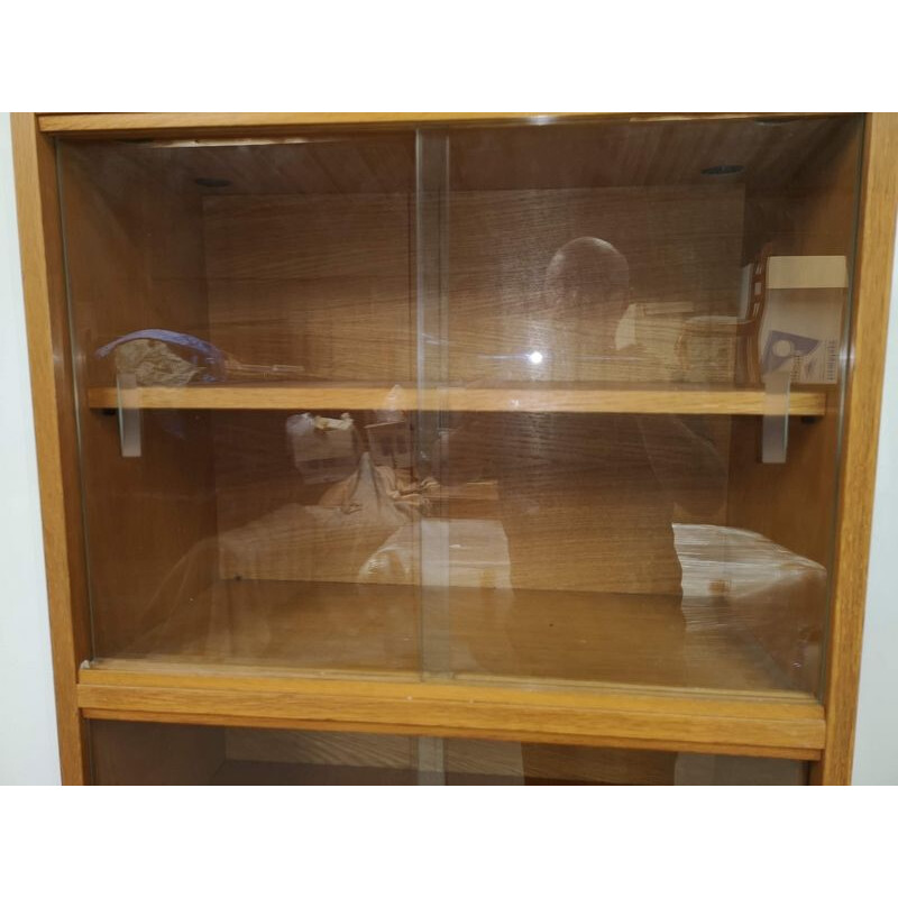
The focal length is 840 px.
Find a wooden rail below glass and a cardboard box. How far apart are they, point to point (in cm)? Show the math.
Wooden rail below glass: pixel (460, 670), depth ≈ 89.3 cm
Cardboard box: pixel (804, 317), depth ≈ 84.8 cm
Offset across the image ≈ 50.4 cm
Depth offset = 89.3 − 84.8 = 4.5 cm
Distance = √(offset across the image² + depth offset²) = √(50.4² + 4.5²) = 50.6 cm
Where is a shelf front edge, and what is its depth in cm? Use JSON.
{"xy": [465, 713], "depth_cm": 86.2}
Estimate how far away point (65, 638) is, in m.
0.900
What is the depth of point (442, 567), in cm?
92.7
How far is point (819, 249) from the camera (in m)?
0.831
